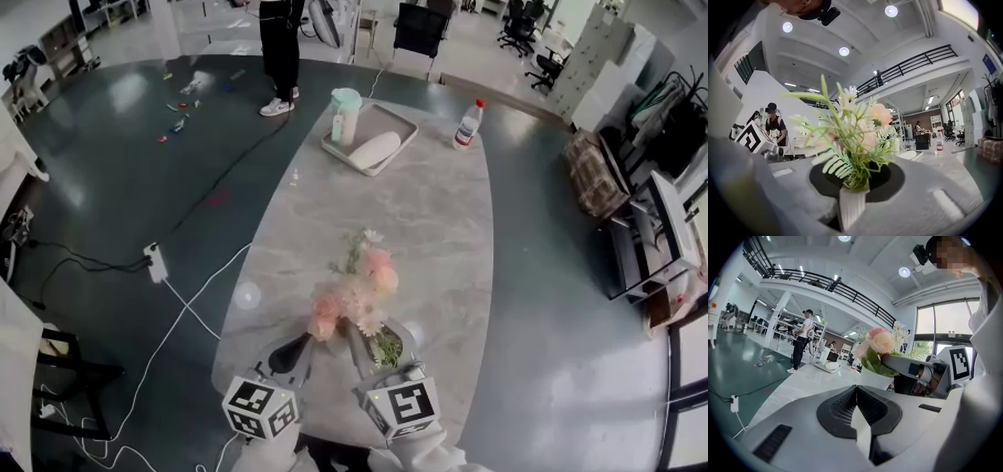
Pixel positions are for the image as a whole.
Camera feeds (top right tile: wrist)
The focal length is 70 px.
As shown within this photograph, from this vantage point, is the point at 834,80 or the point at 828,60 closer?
the point at 828,60

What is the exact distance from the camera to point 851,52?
404.4cm

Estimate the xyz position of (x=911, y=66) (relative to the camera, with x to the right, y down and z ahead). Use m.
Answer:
(2.222, -2.032, 2.088)

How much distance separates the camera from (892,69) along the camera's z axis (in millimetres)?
2745

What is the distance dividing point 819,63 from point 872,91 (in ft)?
16.997

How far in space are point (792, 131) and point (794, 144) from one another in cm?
53.1

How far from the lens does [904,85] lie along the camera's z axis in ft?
7.169

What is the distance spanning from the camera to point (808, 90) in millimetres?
7026

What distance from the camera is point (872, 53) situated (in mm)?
3614

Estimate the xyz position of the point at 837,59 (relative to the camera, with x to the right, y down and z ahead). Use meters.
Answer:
(-1.537, -4.467, 4.568)

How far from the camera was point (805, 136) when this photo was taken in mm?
2602

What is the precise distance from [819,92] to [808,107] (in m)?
5.785

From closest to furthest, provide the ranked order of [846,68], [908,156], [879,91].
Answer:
[908,156] < [879,91] < [846,68]

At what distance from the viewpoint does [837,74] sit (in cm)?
591.2

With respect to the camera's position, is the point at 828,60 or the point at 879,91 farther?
the point at 828,60

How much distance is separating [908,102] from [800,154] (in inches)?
261.67

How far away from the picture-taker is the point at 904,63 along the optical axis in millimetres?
2313
